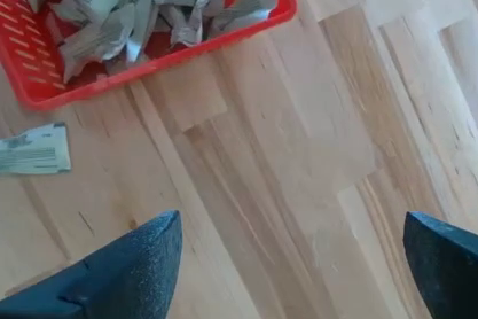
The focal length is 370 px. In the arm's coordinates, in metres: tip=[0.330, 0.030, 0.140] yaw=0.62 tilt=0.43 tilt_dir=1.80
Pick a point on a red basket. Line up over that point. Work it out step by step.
Red basket: pixel (21, 38)
Going straight down, the gripper lands at: (239, 196)
Error right in the image ~ -0.123 m
Error up in the image ~ 0.086 m
Image right, in the arm's axes = (cos(yaw), sin(yaw)) = (cos(0.62), sin(0.62)) = (0.814, 0.581)
Image up, in the arm's axes = (-sin(yaw), cos(yaw)) = (-0.581, 0.814)
Move = error right * image right + error up * image up = -0.123 * (0.814, 0.581) + 0.086 * (-0.581, 0.814) = (-0.150, -0.001) m
New position = tip + move = (0.330, 0.030) + (-0.150, -0.001) = (0.180, 0.029) m
Length of the move = sqrt((-0.150)**2 + (-0.001)**2) = 0.150 m
Lined up before moving (within 0.02 m)? 0.150 >= 0.02, so no
